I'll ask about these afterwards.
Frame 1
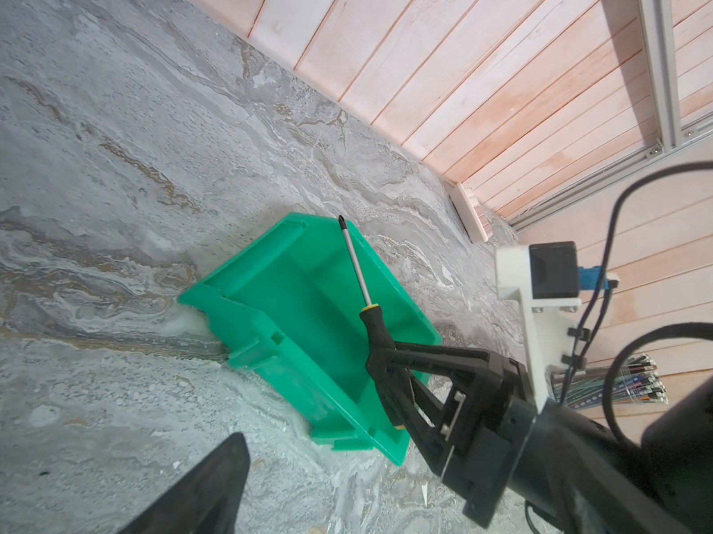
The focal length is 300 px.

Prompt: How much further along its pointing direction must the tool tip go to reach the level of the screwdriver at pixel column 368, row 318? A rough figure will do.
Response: Roughly 113 millimetres ahead of the tips.

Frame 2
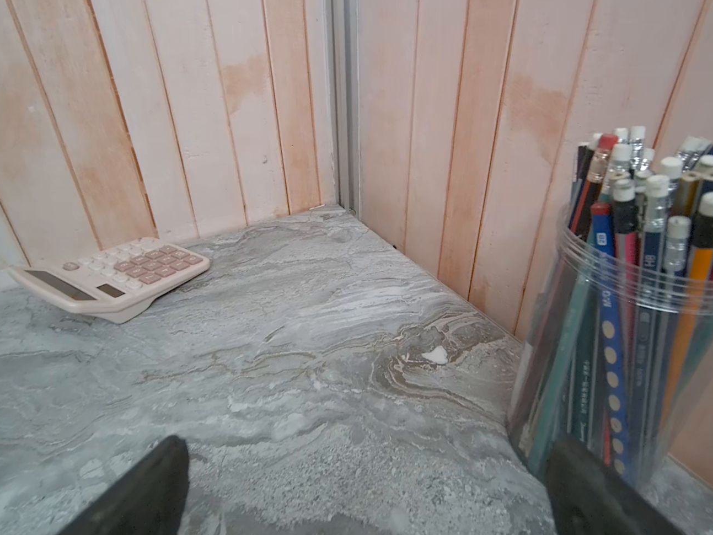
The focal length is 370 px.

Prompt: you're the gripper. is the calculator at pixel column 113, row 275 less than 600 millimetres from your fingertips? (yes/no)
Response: yes

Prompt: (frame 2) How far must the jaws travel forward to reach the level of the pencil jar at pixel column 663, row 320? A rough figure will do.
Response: It's 67 millimetres.

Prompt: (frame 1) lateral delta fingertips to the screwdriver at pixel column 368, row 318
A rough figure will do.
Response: That's 22 millimetres left.

